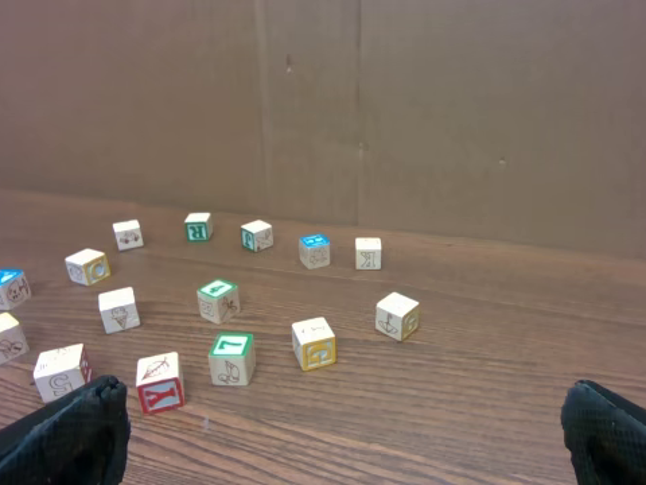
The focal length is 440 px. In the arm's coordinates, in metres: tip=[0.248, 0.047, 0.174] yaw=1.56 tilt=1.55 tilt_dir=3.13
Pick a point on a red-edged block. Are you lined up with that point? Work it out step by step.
Red-edged block: at (160, 396)
Where the gripper would land if lowered vertically: below the image
Offset right in the image ~ -0.144 m
Offset up in the image ~ 0.169 m
Image right, in the arm's axes = (cos(yaw), sin(yaw)) = (cos(1.56), sin(1.56)) = (0.011, 1.000)
Image up, in the arm's axes = (-sin(yaw), cos(yaw)) = (-1.000, 0.011)
Move = offset right * image right + offset up * image up = -0.144 * (0.011, 1.000) + 0.169 * (-1.000, 0.011) = (-0.171, -0.142) m
New position = tip + move = (0.248, 0.047) + (-0.171, -0.142) = (0.077, -0.095) m
Length of the move = sqrt((-0.171)**2 + (-0.142)**2) = 0.222 m
Lined up (within 0.02 m)? 0.222 >= 0.02, so no
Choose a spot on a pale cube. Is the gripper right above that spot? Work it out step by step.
Pale cube: at (119, 309)
Where the gripper would land if lowered vertically: below the image
Offset right in the image ~ -0.223 m
Offset up in the image ~ 0.269 m
Image right, in the arm's axes = (cos(yaw), sin(yaw)) = (cos(1.56), sin(1.56)) = (0.011, 1.000)
Image up, in the arm's axes = (-sin(yaw), cos(yaw)) = (-1.000, 0.011)
Move = offset right * image right + offset up * image up = -0.223 * (0.011, 1.000) + 0.269 * (-1.000, 0.011) = (-0.271, -0.220) m
New position = tip + move = (0.248, 0.047) + (-0.271, -0.220) = (-0.023, -0.173) m
Length of the move = sqrt((-0.271)**2 + (-0.220)**2) = 0.349 m
Lined up (within 0.02 m)? 0.349 >= 0.02, so no
